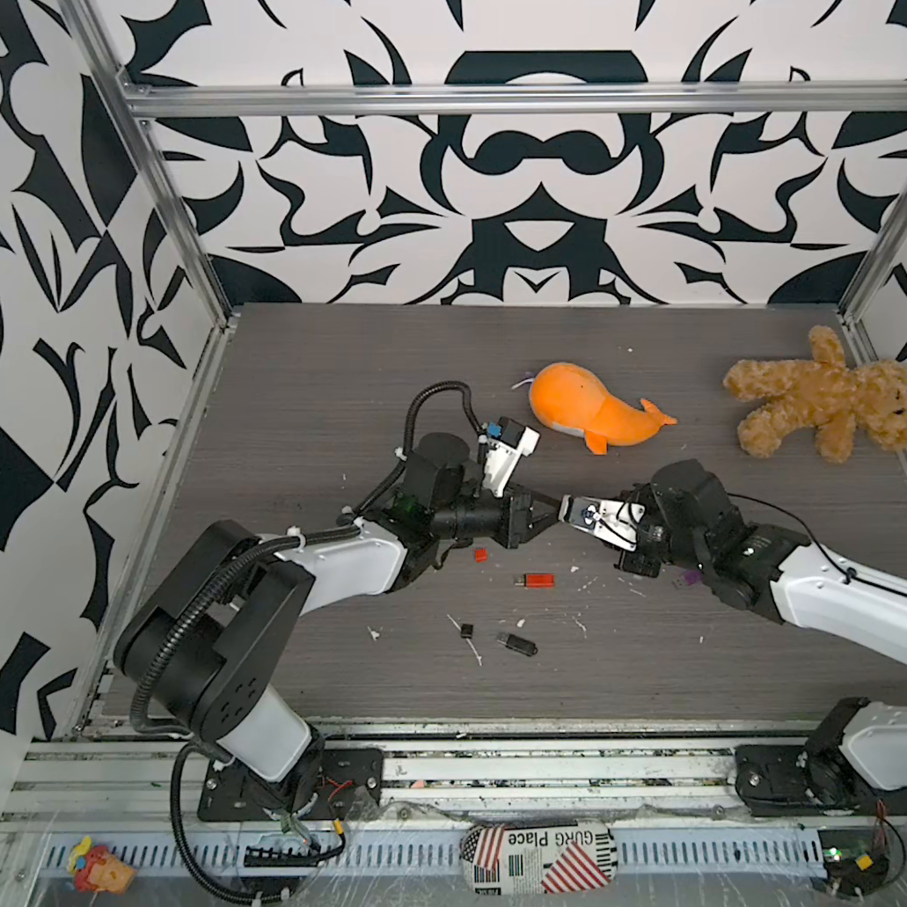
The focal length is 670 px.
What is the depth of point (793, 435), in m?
1.028
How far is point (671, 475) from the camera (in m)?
0.675
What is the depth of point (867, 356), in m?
1.228
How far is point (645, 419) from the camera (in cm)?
104.5
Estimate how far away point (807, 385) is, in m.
1.026
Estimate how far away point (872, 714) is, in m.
0.645
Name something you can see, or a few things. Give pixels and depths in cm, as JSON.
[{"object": "orange plush whale", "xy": [569, 396], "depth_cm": 102.1}, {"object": "brown teddy bear", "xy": [839, 399], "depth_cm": 101.7}]
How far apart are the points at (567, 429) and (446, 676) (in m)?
0.382
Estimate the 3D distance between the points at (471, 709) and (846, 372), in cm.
74.1
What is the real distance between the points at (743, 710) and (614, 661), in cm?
16.2
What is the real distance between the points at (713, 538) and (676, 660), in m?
0.283
